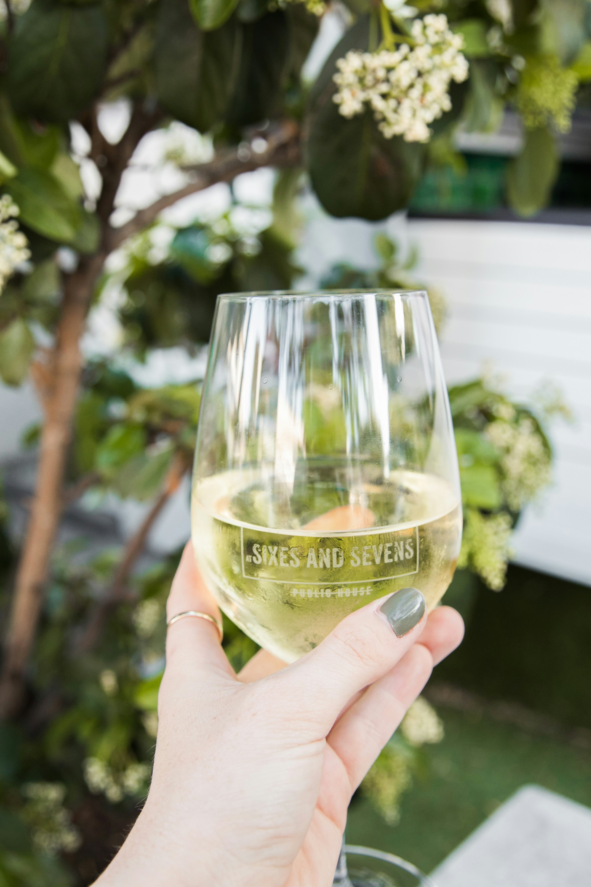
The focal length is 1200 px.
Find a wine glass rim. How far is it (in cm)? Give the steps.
Location: (319, 294)
Edge pixels: (218, 295), (425, 292)
Apparent size = √((425 − 218)² + (295 − 292)²) = 207 px
Real size ≈ 6.6 cm
Depth = focal length × real size ÷ apparent size = 1200 × 6.6 ÷ 207 = 38.3 cm
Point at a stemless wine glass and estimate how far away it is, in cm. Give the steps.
Location: (322, 461)
Edge pixels: (303, 653), (338, 291)
Apparent size = √((338 − 303)² + (653 − 291)²) = 364 px
Real size ≈ 11.7 cm
Depth = focal length × real size ÷ apparent size = 1200 × 11.7 ÷ 364 = 38.6 cm
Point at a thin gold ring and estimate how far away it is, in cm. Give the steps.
Location: (199, 617)
Edge pixels: (174, 616), (221, 625)
Apparent size = √((221 − 174)² + (625 − 616)²) = 48 px
Real size ≈ 1.9 cm
Depth = focal length × real size ÷ apparent size = 1200 × 1.9 ÷ 48 = 47.5 cm
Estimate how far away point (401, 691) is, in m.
0.464
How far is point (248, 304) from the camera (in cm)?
38.8
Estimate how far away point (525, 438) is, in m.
0.618
